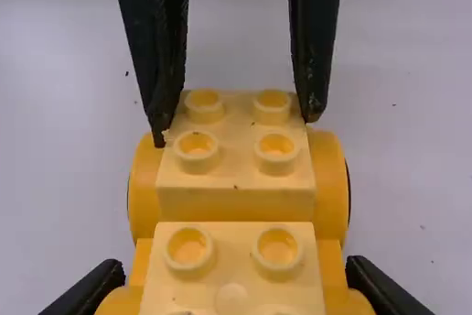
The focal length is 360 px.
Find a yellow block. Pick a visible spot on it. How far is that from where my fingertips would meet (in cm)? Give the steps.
Where the fingertips would meet: pixel (238, 278), depth ≈ 9.5 cm
Yellow block: pixel (233, 288), depth ≈ 6.4 cm
Ahead = object depth - fingertip depth = 6.4 - 9.5 = -3.1 cm
Right of the fingertips ≈ -0.1 cm
Down from the fingertips ≈ -0.9 cm
Total distance = sqrt(ahead^2 + right^2 + down^2) = sqrt((-3.1)^2 + (-0.1)^2 + (-0.9)^2) = 3.2 cm
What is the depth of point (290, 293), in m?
0.06
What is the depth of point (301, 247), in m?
0.07
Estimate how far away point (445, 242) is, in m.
0.11
